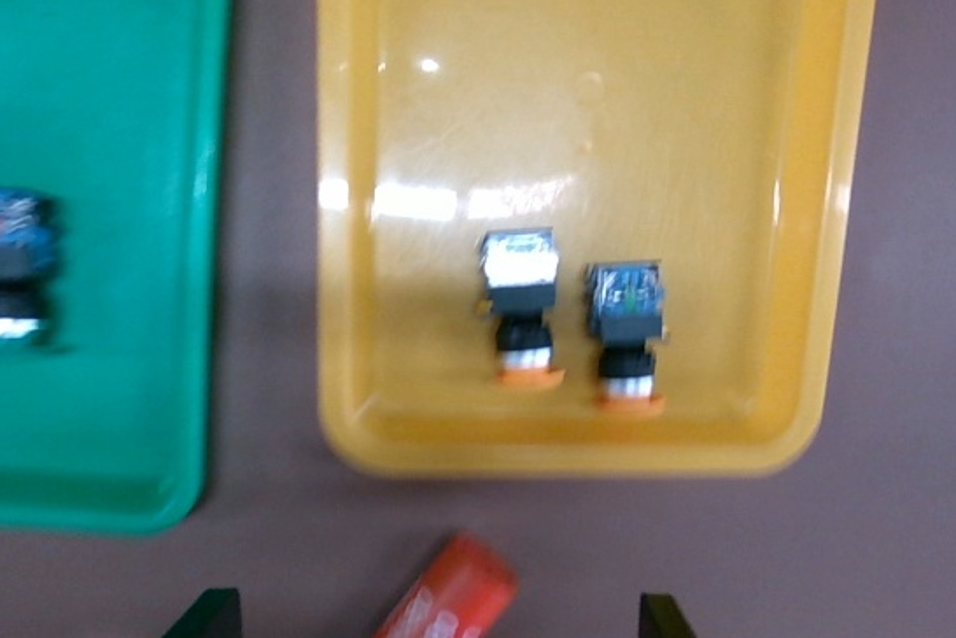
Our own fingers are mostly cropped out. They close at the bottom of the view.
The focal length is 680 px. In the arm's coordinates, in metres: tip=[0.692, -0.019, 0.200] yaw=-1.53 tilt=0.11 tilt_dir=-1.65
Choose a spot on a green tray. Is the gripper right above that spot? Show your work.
Green tray: at (76, 53)
Going straight down, the gripper lands at: (424, 430)
Error right in the picture ≈ -0.159 m
Error up in the picture ≈ 0.189 m
Picture right, in the arm's axes = (cos(yaw), sin(yaw)) = (cos(-1.53), sin(-1.53)) = (0.041, -0.999)
Picture up, in the arm's axes = (-sin(yaw), cos(yaw)) = (0.999, 0.041)
Move = error right × picture right + error up × picture up = -0.159 × (0.041, -0.999) + 0.189 × (0.999, 0.041) = (0.182, 0.167) m
New position = tip + move = (0.692, -0.019) + (0.182, 0.167) = (0.874, 0.148) m
Length of the move = √(0.182² + 0.167²) = 0.247 m
Lined up (within 0.02 m)? 0.247 ≥ 0.02, so no
